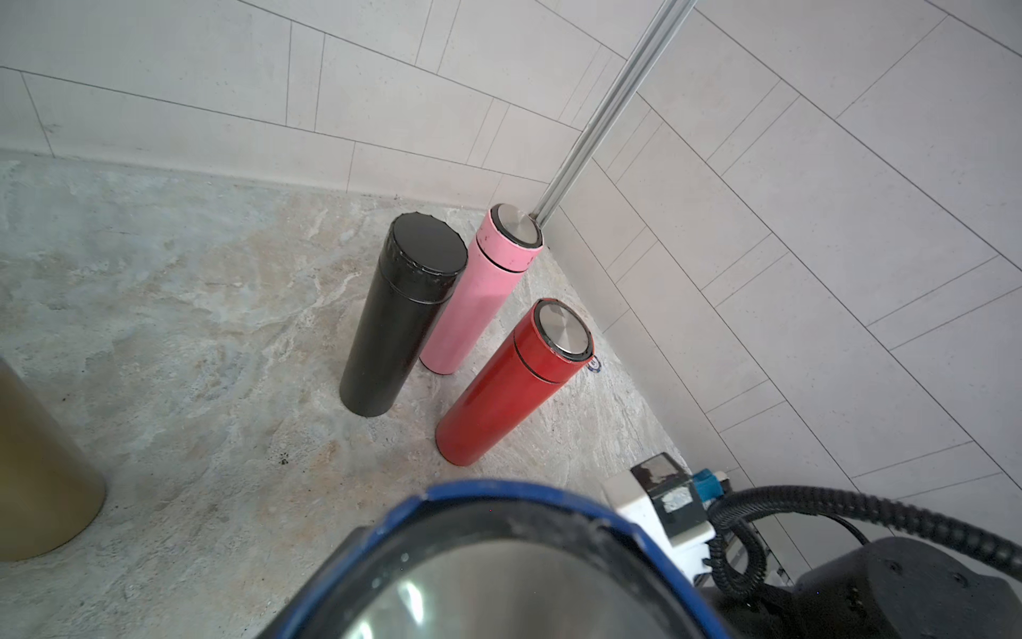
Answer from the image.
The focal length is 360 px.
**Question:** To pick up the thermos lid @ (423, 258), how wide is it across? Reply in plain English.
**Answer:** About 5.6 cm.

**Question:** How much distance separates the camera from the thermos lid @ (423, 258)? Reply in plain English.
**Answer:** Around 25.5 cm.

